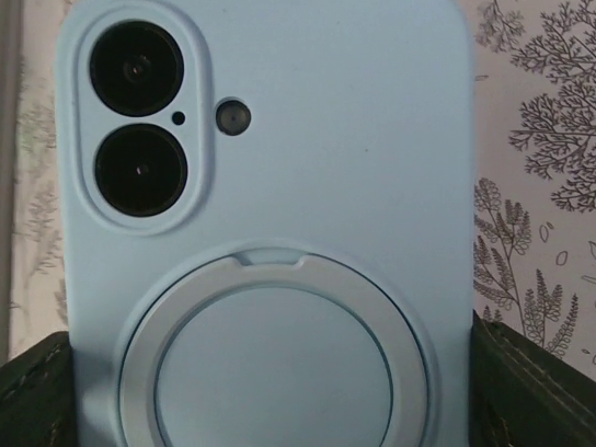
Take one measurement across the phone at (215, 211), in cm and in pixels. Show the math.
Physical size ~ 7.3 cm
Opposite edges: (61, 211), (471, 211)
Size in the image = 471 - 61 = 410 px
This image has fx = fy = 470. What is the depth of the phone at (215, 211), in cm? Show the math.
Distance from the camera = focal length * physical size / size in the image = 470 * 7.3 / 410 = 8.4 cm
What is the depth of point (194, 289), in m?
0.083
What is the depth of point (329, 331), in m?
0.084
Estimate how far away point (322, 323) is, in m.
0.084
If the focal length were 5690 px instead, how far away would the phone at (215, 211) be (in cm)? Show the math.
Distance from the camera = focal length * physical size / size in the image = 5690 * 7.3 / 410 = 101.3 cm
